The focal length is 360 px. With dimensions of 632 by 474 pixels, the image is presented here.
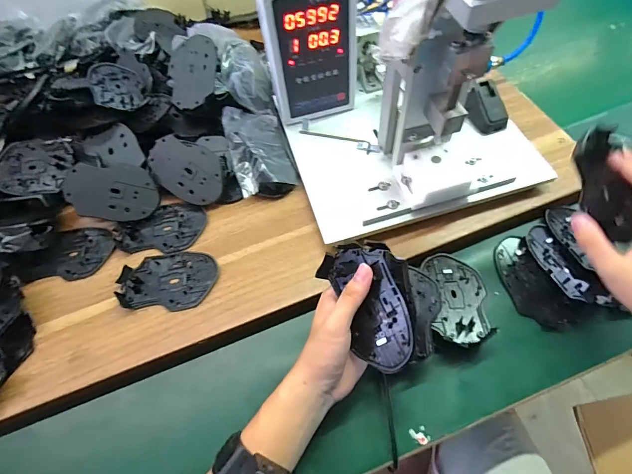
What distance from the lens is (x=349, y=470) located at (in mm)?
360

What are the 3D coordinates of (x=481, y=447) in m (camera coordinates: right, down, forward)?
(0.223, 0.285, 0.487)

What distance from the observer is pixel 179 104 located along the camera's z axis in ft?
1.689

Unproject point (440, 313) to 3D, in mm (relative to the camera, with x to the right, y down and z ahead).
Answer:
(139, 86, 403)

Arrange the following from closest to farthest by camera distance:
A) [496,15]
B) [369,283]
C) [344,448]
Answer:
[496,15], [369,283], [344,448]

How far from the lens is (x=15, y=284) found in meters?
0.425

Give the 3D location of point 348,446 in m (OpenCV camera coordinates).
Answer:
(0.033, 0.216, 0.371)

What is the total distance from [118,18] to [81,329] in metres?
0.590

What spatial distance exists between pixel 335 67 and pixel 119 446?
1.695ft

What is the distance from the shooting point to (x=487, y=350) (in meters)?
0.401

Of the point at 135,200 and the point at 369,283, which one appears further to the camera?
the point at 135,200

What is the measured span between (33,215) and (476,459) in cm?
66.5

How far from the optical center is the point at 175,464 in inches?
15.43

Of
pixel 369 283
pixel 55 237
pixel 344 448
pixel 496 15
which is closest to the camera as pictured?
pixel 496 15

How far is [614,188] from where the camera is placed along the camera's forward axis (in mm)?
361

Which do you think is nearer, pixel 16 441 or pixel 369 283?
pixel 369 283

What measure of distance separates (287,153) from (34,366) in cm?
38.7

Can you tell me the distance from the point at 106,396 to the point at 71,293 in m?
0.131

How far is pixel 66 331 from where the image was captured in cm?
41.4

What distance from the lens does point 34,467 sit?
37.4cm

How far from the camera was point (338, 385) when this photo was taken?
340 millimetres

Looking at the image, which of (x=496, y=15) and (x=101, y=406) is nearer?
(x=496, y=15)

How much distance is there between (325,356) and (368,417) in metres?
0.114
